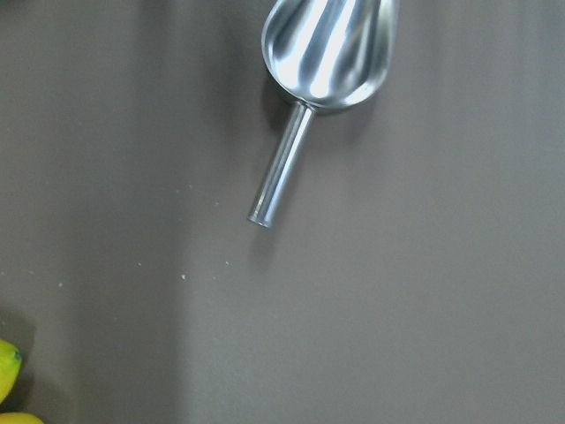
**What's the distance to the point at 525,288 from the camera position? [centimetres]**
35.5 centimetres.

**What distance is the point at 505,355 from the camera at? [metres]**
0.355 metres.

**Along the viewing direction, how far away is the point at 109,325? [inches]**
13.0 inches.

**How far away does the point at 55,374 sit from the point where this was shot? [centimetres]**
32.6 centimetres.

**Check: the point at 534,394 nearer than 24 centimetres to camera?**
No.

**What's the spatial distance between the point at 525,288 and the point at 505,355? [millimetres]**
61 millimetres.

